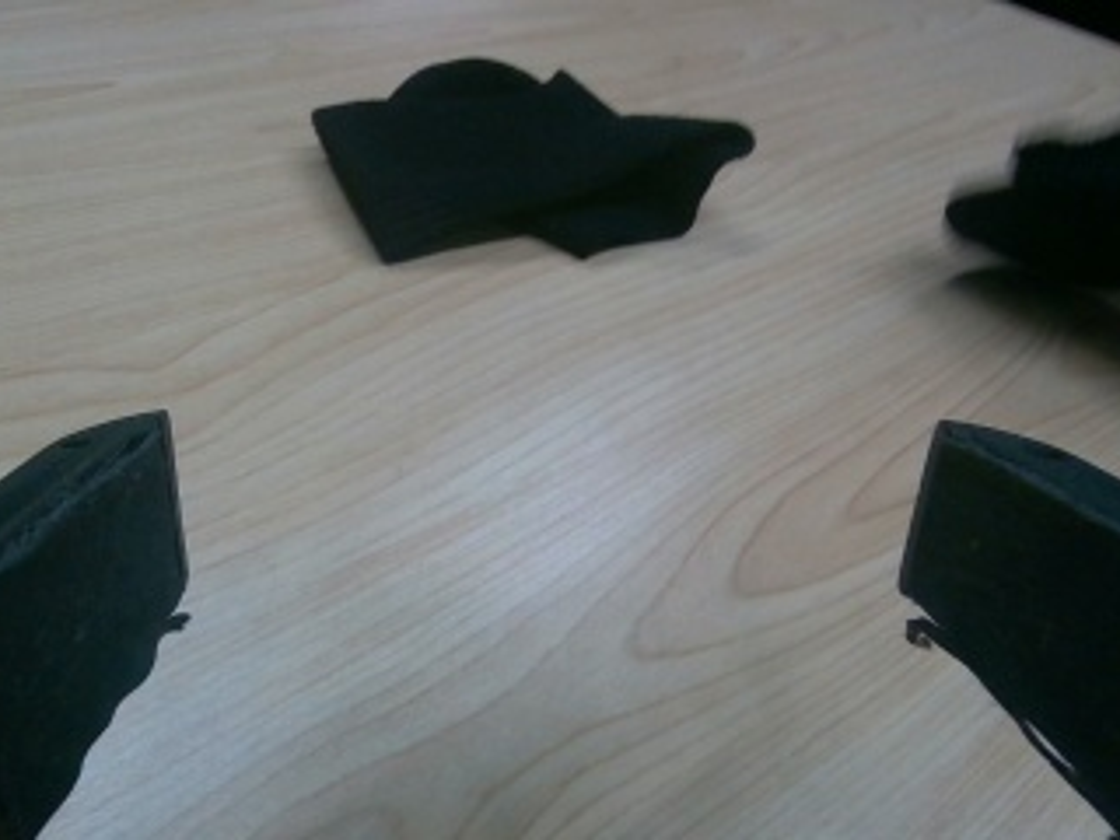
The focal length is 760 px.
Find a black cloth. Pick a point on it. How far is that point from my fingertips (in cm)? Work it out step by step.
Where the fingertips would meet: at (537, 471), depth ≈ 11.4 cm
Black cloth: at (491, 155), depth ≈ 24.5 cm
Ahead = object depth - fingertip depth = 24.5 - 11.4 = 13.1 cm
Right of the fingertips ≈ -0.4 cm
Down from the fingertips ≈ -9.3 cm
Distance = sqrt(ahead^2 + right^2 + down^2) = sqrt(13.1^2 + (-0.4)^2 + (-9.3)^2) = 16.1 cm
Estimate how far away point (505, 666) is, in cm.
14.1
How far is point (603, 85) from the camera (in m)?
0.337
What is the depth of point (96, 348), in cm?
18.7
